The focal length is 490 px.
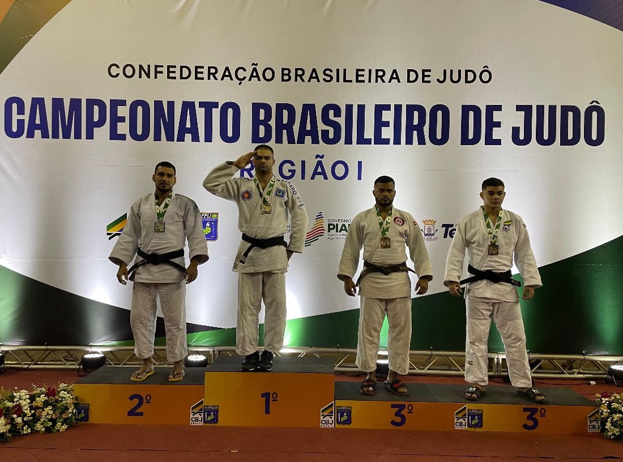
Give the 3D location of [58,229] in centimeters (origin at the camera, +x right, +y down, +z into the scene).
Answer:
(-250, -2, 480)

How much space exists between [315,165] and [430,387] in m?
2.30

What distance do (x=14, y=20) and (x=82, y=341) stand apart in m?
3.28

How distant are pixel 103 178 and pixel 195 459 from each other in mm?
2975

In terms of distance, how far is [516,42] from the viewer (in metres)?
4.84

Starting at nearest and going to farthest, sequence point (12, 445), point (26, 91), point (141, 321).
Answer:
1. point (12, 445)
2. point (141, 321)
3. point (26, 91)

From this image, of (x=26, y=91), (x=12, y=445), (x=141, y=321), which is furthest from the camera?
(x=26, y=91)

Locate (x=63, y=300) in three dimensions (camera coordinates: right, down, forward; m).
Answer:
(-2.47, 0.70, 4.85)

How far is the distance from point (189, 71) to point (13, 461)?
3.56 metres

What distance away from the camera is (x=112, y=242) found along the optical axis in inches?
190

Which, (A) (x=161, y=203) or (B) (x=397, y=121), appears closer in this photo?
(A) (x=161, y=203)

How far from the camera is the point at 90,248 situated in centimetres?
481

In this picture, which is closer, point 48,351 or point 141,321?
point 141,321

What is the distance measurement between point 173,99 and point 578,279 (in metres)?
4.41

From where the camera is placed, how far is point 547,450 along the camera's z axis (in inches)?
124

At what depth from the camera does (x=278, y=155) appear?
4827 mm

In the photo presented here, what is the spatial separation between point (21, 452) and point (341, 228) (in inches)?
122

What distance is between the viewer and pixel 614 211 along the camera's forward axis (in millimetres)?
4852

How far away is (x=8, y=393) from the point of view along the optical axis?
3.36m

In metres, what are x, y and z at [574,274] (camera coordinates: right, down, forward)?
(2.62, 0.43, 4.86)

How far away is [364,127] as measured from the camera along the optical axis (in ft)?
15.9

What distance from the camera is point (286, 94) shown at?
190 inches
